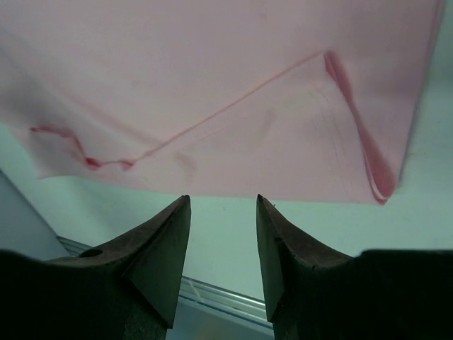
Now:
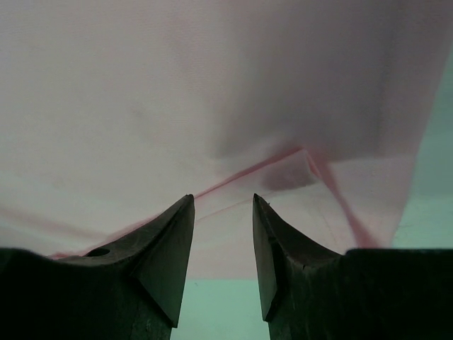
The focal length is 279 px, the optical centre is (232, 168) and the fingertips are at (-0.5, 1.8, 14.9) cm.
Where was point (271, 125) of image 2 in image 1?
[284, 33]
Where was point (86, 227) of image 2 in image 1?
[147, 131]
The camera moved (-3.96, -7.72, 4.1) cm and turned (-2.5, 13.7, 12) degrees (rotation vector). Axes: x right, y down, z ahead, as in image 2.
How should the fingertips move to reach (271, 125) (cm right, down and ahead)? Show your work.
Match in image 1: (284, 33)
Lens distortion: small
Without the rotation = (284, 33) rotated by (2.5, -13.7, -12) degrees = (187, 17)
Parallax in y = 17 - 125 = -108 px
Pixels from centre = 17 - 168 = -151 px
Depth = (focal length * move down - pixels from centre * move ahead) / parallax = (279 * (-7.72) - (-151) * 4.1) / (-108) = (-2153.88 - (-619.1)) / (-108) = -1534.78 / (-108) = 14.2 cm
Right of the camera = (x - centre x) * depth / focal length = (271 - 232) * 14.2 / 279 = 2.0 cm
Down from the camera = (y - centre y) * depth / focal length = (125 - 168) * 14.2 / 279 = -2.2 cm
From the fingertips = (right, down, depth) - fingertips = (2.0, -2.2, 14.2) - (-0.5, 1.8, 14.9) = (2.5, -4.0, -0.7) cm
Between the fingers? no
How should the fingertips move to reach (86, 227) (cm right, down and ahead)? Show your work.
Match in image 1: (147, 131)
Lens distortion: small
Without the rotation = (147, 131) rotated by (2.5, -13.7, -12) degrees = (58, 142)
Parallax in y = 142 - 227 = -85 px
Pixels from centre = 142 - 168 = -26 px
Depth = (focal length * move down - pixels from centre * move ahead) / parallax = (279 * (-7.72) - (-26) * 4.1) / (-85) = (-2153.88 - (-106.6)) / (-85) = -2047.28 / (-85) = 24.1 cm
Right of the camera = (x - centre x) * depth / focal length = (86 - 232) * 24.1 / 279 = -12.6 cm
Down from the camera = (y - centre y) * depth / focal length = (227 - 168) * 24.1 / 279 = 5.1 cm
From the fingertips = (right, down, depth) - fingertips = (-12.6, 5.1, 24.1) - (-0.5, 1.8, 14.9) = (-12.1, 3.3, 9.2) cm
Between the fingers? no
